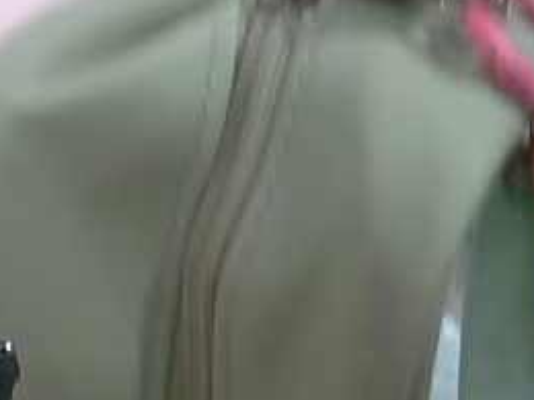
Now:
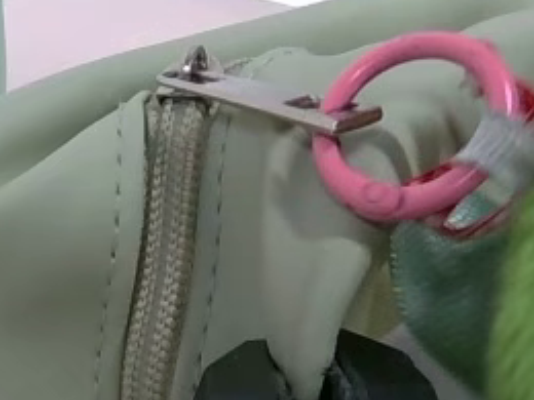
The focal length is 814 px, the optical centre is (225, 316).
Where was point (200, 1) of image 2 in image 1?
out of view
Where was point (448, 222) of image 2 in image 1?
moved
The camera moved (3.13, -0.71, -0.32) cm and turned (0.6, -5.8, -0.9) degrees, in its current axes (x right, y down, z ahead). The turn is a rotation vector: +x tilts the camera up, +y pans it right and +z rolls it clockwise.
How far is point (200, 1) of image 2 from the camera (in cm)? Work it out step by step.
Same point in image 1: out of view, so can't triangulate
Depth ≈ 76.7 cm
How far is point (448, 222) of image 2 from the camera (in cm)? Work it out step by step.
Same point in image 1: it moved, so can't triangulate
Depth ≈ 9.1 cm
